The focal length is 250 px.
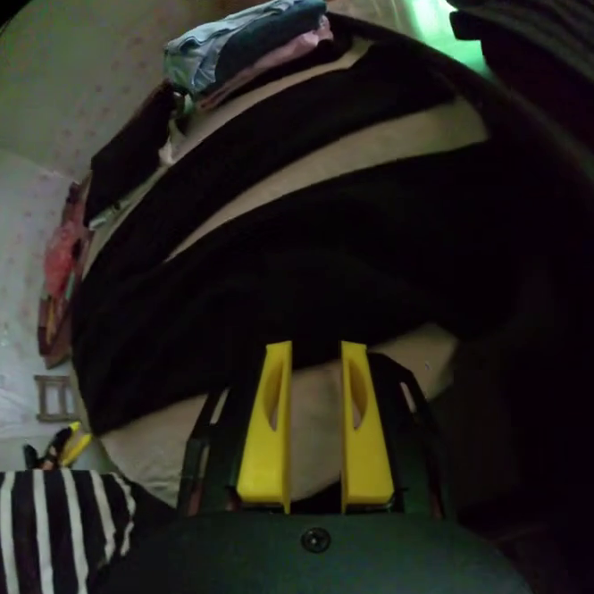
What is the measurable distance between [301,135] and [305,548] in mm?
397

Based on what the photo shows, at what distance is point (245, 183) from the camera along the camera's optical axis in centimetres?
35.1

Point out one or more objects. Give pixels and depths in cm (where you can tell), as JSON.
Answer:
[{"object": "bed", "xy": [384, 135], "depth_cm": 25.5}, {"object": "black pants", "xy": [311, 271]}, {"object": "dark garment", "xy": [126, 149]}]

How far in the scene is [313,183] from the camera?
0.283 metres

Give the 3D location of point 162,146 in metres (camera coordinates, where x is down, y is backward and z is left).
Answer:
(-0.376, -0.516, 0.322)

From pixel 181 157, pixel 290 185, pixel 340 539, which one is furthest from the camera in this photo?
pixel 181 157

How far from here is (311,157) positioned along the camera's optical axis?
30.0cm

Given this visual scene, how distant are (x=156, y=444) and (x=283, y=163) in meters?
0.472

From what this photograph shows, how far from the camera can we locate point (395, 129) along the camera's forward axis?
9.88 inches

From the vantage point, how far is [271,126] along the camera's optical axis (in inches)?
14.07

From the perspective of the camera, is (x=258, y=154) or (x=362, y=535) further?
(x=258, y=154)

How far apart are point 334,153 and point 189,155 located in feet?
1.146

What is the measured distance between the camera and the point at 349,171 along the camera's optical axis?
26.4 cm

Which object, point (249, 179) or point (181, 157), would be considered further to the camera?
point (181, 157)

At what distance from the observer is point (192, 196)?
16.23 inches

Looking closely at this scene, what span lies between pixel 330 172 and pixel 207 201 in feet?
0.690

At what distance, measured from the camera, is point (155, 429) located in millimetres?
342

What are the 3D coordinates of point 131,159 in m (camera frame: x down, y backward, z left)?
(-0.376, -0.539, 0.425)
